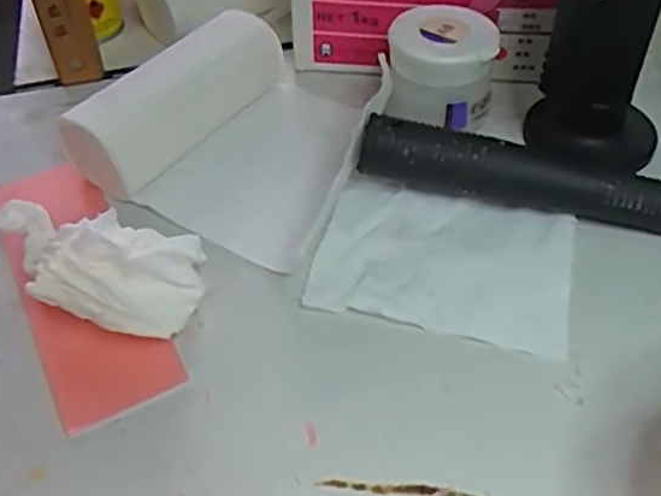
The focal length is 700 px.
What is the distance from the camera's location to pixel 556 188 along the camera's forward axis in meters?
0.295

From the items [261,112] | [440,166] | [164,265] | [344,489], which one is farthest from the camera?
[261,112]

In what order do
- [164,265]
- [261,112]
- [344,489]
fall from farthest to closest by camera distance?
[261,112]
[164,265]
[344,489]

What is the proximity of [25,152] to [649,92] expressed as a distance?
1.038 ft

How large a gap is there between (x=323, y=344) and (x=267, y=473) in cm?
5.5

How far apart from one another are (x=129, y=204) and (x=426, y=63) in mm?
150

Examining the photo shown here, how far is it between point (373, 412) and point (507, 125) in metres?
0.174

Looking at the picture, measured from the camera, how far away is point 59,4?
1.120 ft

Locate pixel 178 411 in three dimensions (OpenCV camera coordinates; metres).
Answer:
(-0.055, 0.059, 0.251)

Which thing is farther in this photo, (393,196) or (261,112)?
(261,112)

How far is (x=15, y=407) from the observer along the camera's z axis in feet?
0.822

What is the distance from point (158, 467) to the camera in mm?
238

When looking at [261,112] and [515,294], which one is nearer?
[515,294]

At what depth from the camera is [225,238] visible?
0.992ft

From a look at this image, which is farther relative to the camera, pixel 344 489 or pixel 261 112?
pixel 261 112

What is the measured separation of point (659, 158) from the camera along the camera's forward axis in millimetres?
329

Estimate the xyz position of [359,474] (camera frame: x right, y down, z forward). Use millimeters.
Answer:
(10, 75, 235)

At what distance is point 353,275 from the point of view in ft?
0.951

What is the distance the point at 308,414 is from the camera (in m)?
0.250

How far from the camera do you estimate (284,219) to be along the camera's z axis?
1.004 feet

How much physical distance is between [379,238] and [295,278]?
42 mm

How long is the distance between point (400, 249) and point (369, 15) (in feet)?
0.427

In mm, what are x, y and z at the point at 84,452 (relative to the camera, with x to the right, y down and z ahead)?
(-85, 70, 240)
